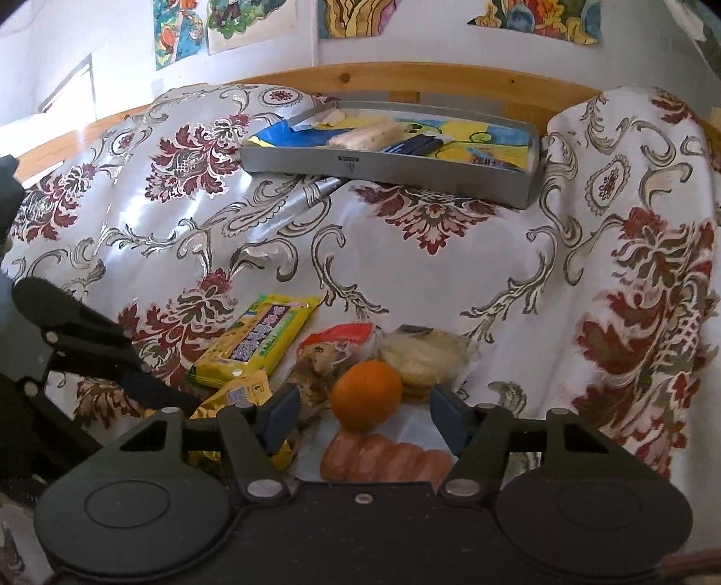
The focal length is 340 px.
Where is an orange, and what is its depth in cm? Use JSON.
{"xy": [366, 394], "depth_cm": 15.5}
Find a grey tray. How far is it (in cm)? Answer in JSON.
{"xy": [489, 183], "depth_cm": 27.4}
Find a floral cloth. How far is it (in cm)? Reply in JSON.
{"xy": [586, 297], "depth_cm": 17.4}
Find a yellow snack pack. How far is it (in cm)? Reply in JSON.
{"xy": [256, 342], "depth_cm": 21.7}
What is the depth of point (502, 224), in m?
0.253
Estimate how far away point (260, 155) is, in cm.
37.0
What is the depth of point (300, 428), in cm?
17.5
